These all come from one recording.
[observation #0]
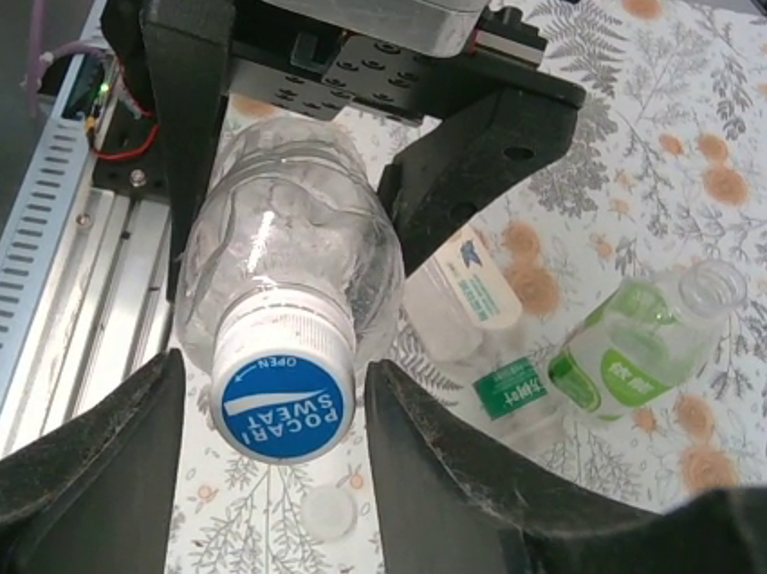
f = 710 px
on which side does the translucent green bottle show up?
right

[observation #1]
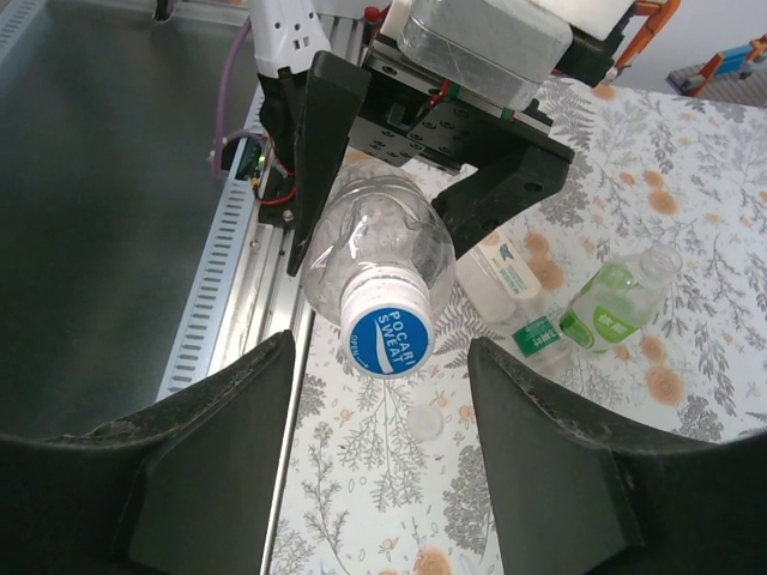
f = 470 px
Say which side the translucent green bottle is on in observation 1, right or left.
right

